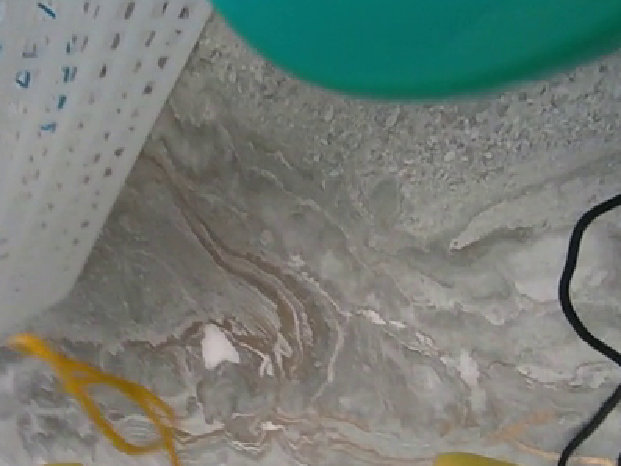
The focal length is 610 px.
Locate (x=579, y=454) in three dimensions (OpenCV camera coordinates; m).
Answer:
(0.064, 0.053, 0.150)

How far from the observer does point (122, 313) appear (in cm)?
27.8

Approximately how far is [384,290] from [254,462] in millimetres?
94

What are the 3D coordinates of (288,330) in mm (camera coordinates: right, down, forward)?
(-8, 34, 210)

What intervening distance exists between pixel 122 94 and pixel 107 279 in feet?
0.37

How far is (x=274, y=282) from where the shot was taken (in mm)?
211

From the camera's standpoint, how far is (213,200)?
228 mm

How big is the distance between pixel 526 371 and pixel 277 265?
87 mm

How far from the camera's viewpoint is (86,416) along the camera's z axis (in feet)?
1.02

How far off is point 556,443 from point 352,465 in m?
0.07

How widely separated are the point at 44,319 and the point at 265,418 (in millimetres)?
176

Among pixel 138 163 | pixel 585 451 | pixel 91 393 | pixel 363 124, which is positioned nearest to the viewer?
pixel 585 451

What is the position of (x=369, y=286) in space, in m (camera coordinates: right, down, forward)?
(0.017, 0.016, 0.186)

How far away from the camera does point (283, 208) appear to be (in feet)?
0.67

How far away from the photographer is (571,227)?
0.15 metres

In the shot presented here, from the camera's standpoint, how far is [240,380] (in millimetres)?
228

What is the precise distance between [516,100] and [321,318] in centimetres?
8.8

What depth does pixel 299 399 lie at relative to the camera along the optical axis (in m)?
0.21

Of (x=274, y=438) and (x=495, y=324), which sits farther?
(x=274, y=438)

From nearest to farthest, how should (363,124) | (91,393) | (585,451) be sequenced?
(585,451) < (363,124) < (91,393)

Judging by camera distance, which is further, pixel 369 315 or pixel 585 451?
pixel 369 315

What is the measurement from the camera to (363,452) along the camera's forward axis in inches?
7.61
